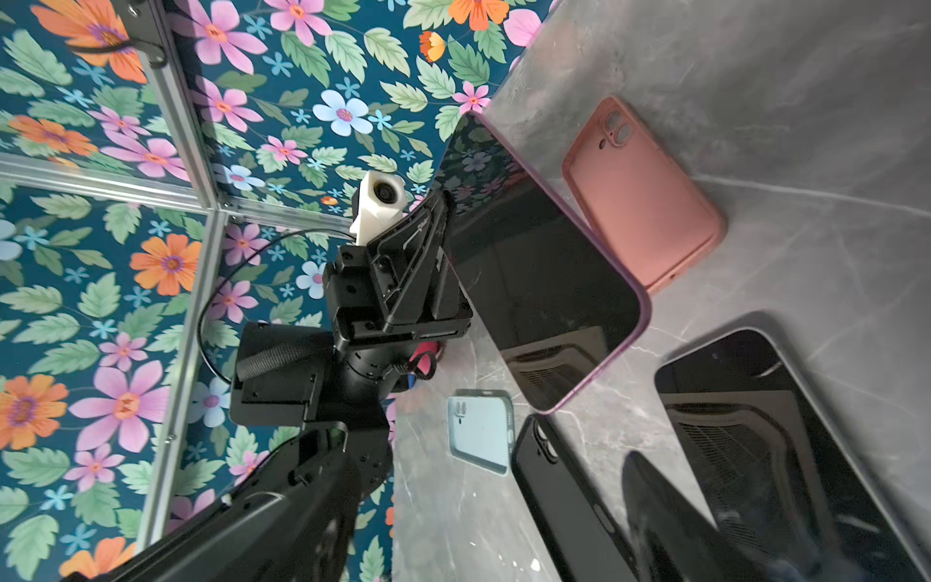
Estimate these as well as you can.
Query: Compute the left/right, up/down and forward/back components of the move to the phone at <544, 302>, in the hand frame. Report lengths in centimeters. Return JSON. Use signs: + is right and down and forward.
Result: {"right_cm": 2.8, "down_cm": -1.5, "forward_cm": 6.3}
